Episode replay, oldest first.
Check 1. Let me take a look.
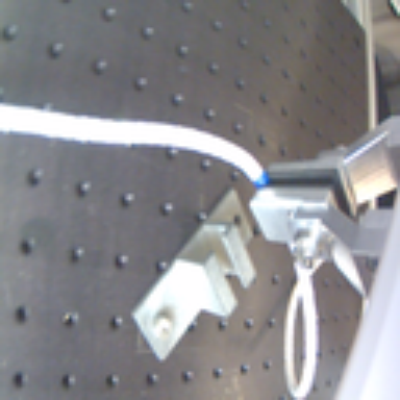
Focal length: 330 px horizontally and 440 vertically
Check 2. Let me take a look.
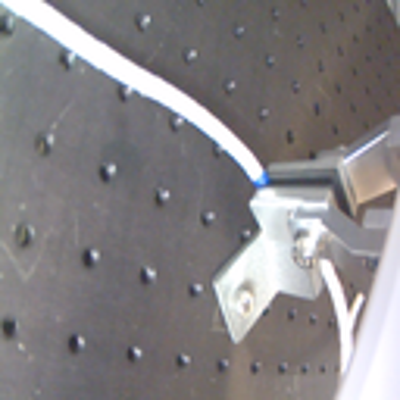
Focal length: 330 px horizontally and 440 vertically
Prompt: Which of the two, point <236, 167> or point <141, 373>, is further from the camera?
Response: Point <236, 167>

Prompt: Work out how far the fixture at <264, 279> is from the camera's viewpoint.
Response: 6.5 inches

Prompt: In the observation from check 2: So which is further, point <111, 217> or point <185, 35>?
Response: Point <185, 35>

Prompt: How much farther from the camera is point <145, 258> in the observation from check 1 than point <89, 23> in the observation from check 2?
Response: 2.5 inches

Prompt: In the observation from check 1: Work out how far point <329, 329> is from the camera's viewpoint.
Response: 11.4 inches

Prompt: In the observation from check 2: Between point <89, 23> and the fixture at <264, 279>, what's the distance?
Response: 4.7 inches

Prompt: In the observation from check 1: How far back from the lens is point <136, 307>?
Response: 6.8 inches

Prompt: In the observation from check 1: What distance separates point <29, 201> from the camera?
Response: 5.6 inches

